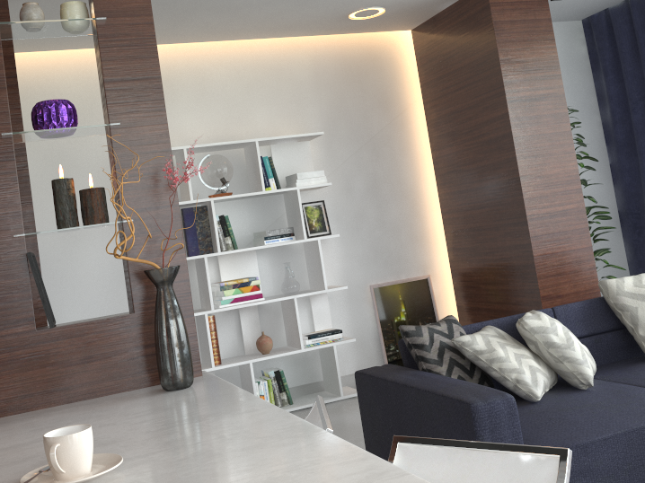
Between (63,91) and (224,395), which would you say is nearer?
(224,395)

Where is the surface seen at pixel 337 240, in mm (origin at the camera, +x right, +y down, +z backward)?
(107, -13, -5796)

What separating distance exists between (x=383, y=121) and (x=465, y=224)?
1.01 m

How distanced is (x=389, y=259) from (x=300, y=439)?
4.47m

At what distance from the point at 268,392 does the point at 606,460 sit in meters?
2.82

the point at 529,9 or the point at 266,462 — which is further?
the point at 529,9

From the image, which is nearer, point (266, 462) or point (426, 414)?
point (266, 462)

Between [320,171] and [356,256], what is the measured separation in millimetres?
732

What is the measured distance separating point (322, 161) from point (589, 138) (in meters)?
2.32

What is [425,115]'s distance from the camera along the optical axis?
19.6 ft

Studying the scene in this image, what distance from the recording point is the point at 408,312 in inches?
234

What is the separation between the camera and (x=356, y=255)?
19.2 feet

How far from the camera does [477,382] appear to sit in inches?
136

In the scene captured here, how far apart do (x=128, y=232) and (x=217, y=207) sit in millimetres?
3139

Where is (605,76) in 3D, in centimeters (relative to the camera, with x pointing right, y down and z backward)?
(228, -133, -637)

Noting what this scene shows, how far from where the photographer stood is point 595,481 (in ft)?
9.17

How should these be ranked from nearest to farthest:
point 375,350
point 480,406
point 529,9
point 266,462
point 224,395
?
point 266,462 → point 224,395 → point 480,406 → point 529,9 → point 375,350

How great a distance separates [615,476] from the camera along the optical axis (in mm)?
2828

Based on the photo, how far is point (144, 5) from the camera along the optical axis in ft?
7.87

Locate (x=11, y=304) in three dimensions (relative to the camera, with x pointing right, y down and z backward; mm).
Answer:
(-875, 177, -2234)

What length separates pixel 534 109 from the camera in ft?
16.6

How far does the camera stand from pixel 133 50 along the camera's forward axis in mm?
2382

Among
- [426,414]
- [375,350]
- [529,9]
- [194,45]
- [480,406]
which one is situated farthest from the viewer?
[375,350]
